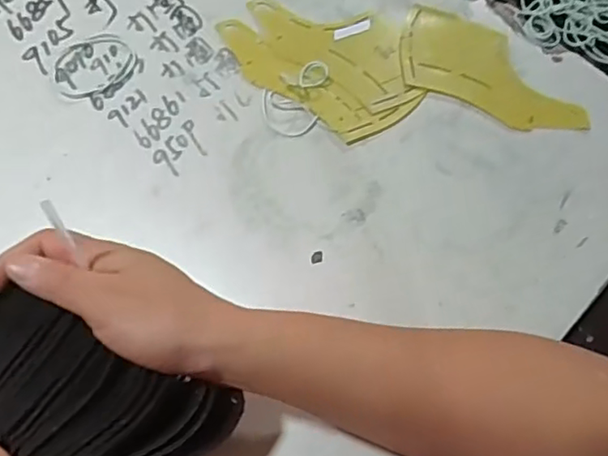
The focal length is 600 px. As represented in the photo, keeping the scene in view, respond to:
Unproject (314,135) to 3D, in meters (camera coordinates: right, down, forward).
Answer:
(0.007, -0.065, 0.431)

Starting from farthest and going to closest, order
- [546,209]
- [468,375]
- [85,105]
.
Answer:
[85,105] → [546,209] → [468,375]

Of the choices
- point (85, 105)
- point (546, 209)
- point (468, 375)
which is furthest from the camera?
point (85, 105)

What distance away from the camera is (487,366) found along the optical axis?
0.290m

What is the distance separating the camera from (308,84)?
0.442 meters

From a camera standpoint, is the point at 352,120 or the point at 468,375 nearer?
the point at 468,375

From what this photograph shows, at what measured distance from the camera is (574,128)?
0.425m

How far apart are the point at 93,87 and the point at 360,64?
0.642 feet

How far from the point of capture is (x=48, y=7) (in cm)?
48.3

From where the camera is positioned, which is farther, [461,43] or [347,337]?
[461,43]

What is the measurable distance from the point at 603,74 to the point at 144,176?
340mm

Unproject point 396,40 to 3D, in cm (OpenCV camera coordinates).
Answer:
(6.9, -13.9, 45.6)

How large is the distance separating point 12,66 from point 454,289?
1.175 ft

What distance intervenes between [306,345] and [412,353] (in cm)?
5.3

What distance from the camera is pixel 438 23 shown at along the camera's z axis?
17.99 inches

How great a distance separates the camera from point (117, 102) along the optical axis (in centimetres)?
44.8

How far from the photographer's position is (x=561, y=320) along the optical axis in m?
0.374

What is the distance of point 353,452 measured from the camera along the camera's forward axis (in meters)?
0.350

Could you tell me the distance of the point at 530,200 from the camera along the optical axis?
0.410 m

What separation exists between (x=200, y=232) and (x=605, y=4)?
0.352m

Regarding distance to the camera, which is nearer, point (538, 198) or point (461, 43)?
point (538, 198)

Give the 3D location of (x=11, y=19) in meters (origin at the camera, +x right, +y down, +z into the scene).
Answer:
(-0.221, -0.158, 0.479)

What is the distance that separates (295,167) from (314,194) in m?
0.024
